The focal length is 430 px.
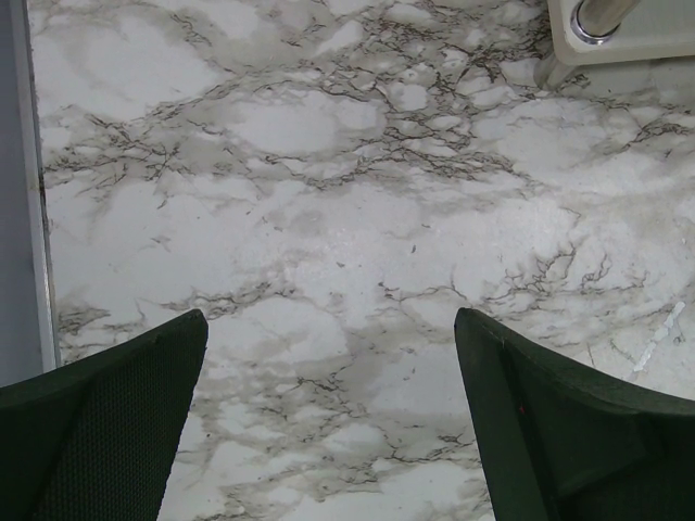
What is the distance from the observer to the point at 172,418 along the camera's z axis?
0.391 ft

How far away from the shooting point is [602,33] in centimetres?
25.4

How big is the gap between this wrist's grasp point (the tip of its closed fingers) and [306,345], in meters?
0.171

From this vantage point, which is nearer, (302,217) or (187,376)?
(187,376)

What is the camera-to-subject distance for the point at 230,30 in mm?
331

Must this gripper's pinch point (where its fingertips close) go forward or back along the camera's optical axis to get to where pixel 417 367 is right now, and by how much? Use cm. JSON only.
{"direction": "forward", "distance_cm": 16.2}

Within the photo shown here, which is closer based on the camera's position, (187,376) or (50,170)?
(187,376)

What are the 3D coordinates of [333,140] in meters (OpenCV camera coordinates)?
(-0.013, -0.096, 0.324)

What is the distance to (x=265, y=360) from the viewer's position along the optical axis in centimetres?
31.3

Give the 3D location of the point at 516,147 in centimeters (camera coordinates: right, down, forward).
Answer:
(12.5, -9.0, 32.1)

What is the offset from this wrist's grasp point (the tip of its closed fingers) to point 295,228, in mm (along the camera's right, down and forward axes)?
(-34, -47, 170)

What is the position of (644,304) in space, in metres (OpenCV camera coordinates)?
(0.217, 0.028, 0.312)

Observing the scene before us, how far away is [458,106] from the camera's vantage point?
32.4 cm

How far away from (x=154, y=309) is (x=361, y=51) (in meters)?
0.252

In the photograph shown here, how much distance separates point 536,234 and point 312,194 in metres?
0.171

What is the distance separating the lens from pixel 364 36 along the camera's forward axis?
329 millimetres

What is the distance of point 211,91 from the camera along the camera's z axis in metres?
0.328

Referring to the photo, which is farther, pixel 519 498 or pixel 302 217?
pixel 302 217

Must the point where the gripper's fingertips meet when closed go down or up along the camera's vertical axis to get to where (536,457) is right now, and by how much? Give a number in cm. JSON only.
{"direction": "down", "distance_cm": 2.1}

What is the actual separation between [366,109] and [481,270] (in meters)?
0.150

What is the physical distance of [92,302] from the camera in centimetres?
31.8

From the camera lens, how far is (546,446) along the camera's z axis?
82 millimetres

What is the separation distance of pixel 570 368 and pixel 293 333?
0.243m

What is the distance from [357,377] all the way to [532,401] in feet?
0.759

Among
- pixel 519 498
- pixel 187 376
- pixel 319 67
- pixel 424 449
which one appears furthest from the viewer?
pixel 319 67

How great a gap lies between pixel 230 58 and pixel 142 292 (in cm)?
19.3

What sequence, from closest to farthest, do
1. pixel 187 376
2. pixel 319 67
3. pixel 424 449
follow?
pixel 187 376, pixel 424 449, pixel 319 67
